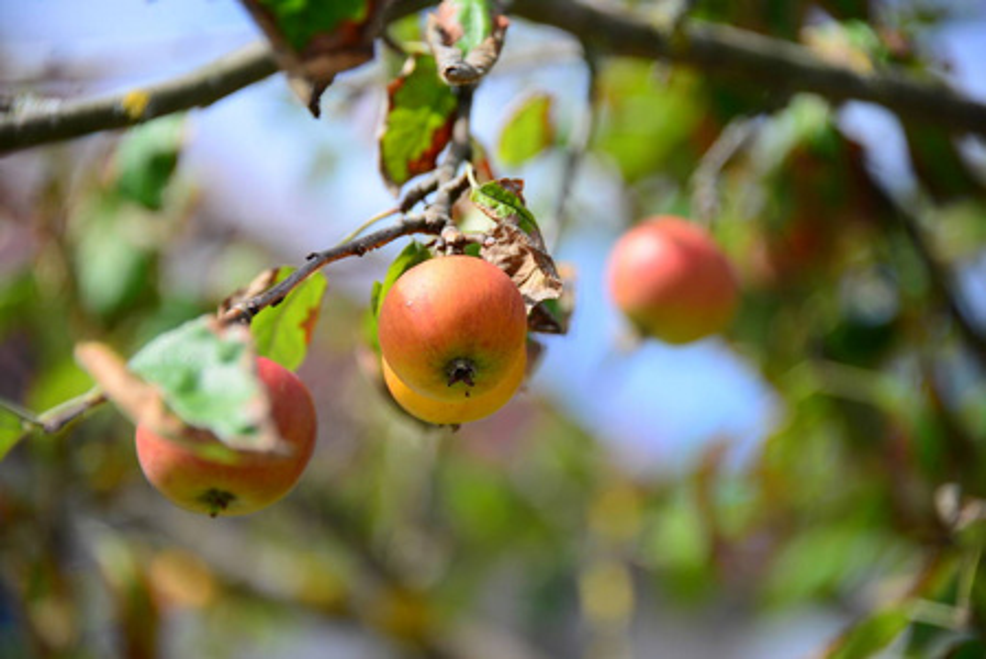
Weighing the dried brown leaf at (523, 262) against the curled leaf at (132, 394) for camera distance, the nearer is the curled leaf.
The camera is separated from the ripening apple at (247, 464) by 46 cm.
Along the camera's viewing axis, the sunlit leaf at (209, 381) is 44 cm out.
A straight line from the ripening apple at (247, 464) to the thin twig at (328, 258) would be 8 cm long.
